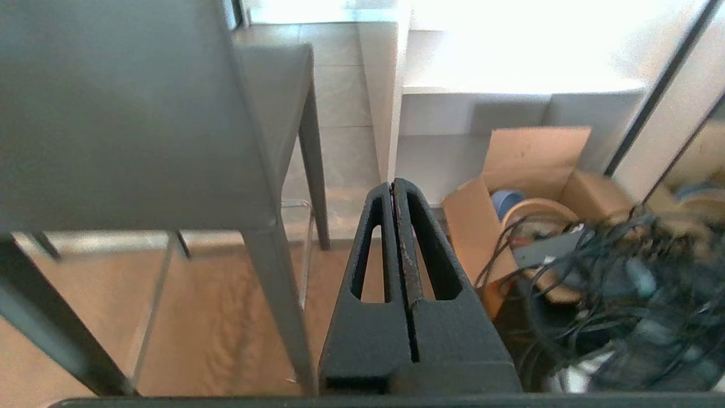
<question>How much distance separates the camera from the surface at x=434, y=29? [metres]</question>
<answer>Roughly 0.981 m.</answer>
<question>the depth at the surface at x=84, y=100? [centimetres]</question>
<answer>Estimated at 26.6 cm.</answer>
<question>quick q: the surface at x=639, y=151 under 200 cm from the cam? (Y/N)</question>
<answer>Y</answer>
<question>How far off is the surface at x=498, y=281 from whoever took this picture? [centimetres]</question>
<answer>Somewhere near 74.3 cm.</answer>
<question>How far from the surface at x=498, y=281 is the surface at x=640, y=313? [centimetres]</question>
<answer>It comes to 25.3 cm.</answer>
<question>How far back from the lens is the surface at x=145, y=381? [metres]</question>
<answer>Around 0.769 m.</answer>
